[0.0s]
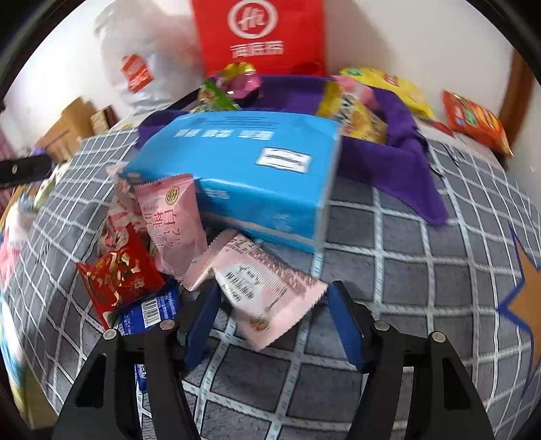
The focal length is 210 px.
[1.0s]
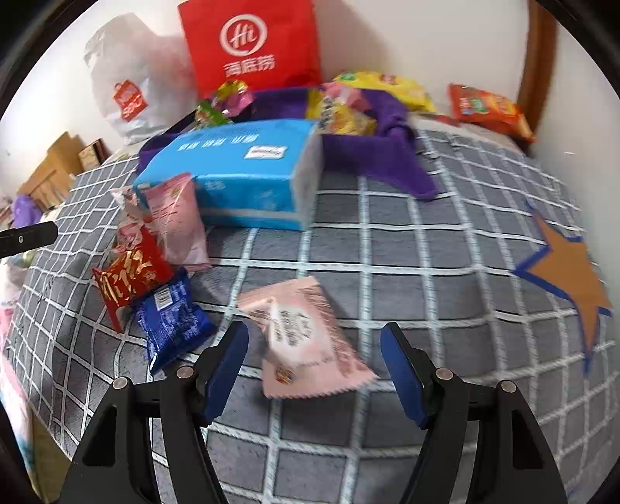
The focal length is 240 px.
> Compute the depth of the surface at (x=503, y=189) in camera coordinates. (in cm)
19.5 cm
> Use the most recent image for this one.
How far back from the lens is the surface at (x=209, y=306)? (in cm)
14.8 cm
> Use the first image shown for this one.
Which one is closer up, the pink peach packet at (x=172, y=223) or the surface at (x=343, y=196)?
the pink peach packet at (x=172, y=223)
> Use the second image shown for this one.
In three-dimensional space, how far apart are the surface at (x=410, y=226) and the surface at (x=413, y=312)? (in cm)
7.0 cm
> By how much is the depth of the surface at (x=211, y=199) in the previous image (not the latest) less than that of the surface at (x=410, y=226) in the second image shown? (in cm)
5.6 cm
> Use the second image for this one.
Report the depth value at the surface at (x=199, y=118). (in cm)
23.2 cm
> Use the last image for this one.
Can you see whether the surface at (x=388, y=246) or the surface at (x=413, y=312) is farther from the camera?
the surface at (x=388, y=246)
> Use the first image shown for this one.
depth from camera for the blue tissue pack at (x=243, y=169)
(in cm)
10.4 cm
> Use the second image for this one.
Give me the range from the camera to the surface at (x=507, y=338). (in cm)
11.0 cm
